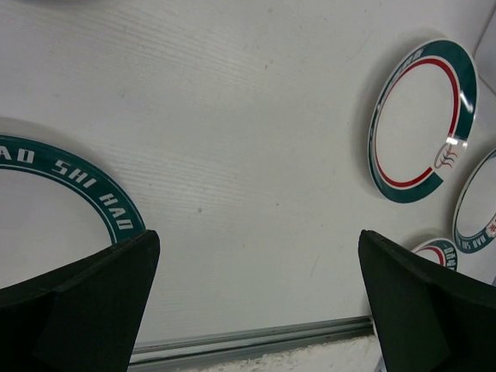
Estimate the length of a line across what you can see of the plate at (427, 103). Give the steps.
Physical span ≈ 19.5 cm
Edge pixels: (400, 202), (443, 39)
Apparent span = √((443 - 400)² + (202 - 39)²) = 169 px
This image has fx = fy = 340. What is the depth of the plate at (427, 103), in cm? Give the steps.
Distance = focal length · physical span / apparent span = 340 · 19.5 / 169 = 39.2 cm
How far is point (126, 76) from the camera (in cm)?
24.1
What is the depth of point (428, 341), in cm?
8.5
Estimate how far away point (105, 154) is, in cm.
25.2
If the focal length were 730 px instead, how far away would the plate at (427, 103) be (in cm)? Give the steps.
Distance = focal length · physical span / apparent span = 730 · 19.5 / 169 = 84.2 cm
